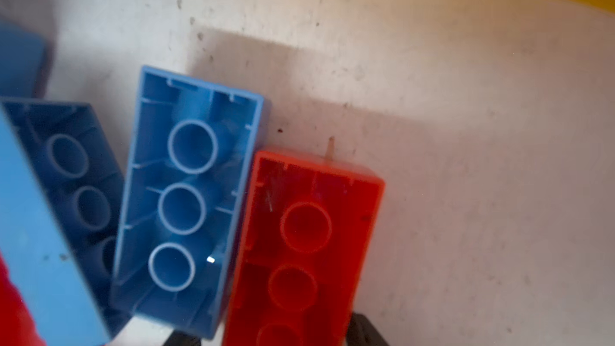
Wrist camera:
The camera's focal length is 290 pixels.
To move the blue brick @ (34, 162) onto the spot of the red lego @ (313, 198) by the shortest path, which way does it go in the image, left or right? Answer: Right.
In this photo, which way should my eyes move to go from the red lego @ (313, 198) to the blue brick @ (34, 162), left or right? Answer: Left.
